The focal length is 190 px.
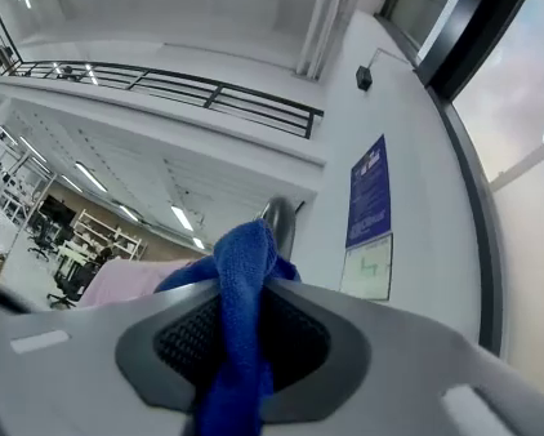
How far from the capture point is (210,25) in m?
2.23

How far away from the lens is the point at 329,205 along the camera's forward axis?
4.173 feet

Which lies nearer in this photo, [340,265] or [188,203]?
[340,265]

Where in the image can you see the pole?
(281, 222)

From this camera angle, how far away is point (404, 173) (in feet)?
1.99

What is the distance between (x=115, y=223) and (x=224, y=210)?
4590 mm

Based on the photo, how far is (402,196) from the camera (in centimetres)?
59.4

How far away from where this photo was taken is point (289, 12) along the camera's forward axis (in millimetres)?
1996

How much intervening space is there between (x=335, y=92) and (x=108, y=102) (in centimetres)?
265.8

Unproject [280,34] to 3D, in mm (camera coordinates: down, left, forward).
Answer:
(-2939, -209, 2321)

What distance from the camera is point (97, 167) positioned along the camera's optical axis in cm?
318.1

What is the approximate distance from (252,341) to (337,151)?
5.011 feet

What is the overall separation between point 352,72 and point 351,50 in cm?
48.2

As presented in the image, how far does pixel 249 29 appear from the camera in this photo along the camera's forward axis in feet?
7.49

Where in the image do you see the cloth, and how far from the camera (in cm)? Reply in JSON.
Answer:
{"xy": [233, 361], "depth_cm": 8.6}

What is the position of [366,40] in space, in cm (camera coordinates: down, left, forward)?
(-144.5, -85.5, 116.3)

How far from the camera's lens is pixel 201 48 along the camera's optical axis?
101.98 inches

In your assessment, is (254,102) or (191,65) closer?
(254,102)

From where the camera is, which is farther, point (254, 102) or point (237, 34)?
point (237, 34)
